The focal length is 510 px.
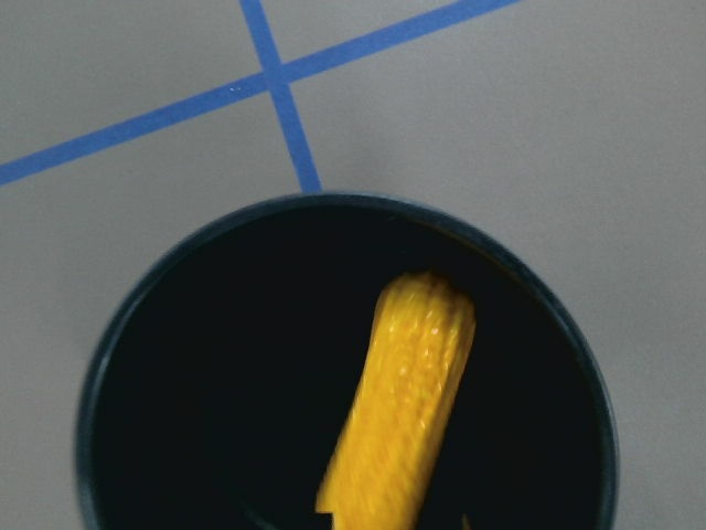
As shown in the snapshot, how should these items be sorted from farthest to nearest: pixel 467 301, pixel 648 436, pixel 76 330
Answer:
pixel 76 330 → pixel 648 436 → pixel 467 301

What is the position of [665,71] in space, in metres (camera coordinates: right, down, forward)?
(0.146, -0.090, 0.237)

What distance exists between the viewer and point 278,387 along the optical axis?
0.240m

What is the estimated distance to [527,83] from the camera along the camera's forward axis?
0.793ft

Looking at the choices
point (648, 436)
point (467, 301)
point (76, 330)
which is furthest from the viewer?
point (76, 330)

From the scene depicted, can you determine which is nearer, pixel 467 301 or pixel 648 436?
pixel 467 301

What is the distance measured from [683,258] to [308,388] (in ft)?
0.608

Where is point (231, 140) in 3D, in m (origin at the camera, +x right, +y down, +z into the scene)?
(-0.060, -0.061, 0.252)

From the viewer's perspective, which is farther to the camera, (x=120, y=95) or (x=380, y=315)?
(x=120, y=95)

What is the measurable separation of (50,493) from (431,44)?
29.5 cm

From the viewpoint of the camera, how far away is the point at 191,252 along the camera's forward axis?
0.185 meters

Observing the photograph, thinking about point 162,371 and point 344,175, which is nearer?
point 162,371

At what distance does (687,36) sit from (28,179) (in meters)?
0.330

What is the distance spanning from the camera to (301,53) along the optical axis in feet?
0.818

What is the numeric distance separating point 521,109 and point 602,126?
0.039 meters

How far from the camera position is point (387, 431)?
0.643 ft

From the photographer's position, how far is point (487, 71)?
24.3cm

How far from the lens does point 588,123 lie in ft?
0.786

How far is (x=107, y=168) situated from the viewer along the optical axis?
0.257 metres

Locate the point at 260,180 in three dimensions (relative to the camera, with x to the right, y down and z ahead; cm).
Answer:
(-4.6, -4.1, 25.1)

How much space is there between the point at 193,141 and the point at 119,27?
0.070m

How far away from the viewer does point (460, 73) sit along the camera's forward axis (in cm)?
24.4
